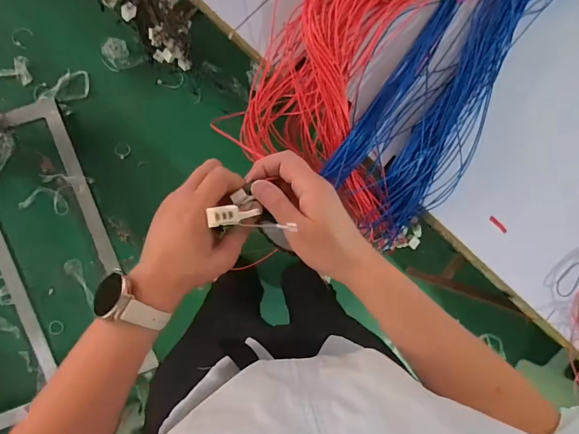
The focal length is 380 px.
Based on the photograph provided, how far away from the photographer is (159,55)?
851mm

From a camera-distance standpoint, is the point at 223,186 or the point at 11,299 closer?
the point at 223,186

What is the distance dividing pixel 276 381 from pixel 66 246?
120.9cm

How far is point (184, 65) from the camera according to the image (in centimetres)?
84.6

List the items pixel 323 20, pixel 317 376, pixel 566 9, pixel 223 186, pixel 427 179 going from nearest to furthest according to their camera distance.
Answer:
pixel 317 376, pixel 223 186, pixel 323 20, pixel 427 179, pixel 566 9

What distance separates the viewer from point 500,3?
637 millimetres

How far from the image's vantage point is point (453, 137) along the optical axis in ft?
2.029

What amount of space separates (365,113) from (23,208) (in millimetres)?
1139

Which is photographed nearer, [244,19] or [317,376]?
[317,376]

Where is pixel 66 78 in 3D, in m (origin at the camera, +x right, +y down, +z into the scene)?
(-0.701, -0.436, 1.183)

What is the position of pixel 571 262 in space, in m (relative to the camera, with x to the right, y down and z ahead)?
(0.510, 0.081, 0.680)

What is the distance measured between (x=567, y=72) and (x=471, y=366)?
28.66 inches

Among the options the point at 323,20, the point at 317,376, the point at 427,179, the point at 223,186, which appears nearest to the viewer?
the point at 317,376

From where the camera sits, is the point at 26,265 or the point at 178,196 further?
the point at 26,265

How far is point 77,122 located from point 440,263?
1.328 meters

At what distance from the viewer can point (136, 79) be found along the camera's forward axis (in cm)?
126.0

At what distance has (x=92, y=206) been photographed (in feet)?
4.024

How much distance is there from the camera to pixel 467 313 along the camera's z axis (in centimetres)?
143.5

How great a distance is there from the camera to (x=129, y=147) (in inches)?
51.06

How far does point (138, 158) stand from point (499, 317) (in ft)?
4.740

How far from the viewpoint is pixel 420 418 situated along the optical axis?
0.805 ft

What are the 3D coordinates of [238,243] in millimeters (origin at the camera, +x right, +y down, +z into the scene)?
(-44, 23, 325)

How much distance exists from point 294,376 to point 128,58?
4.103 feet
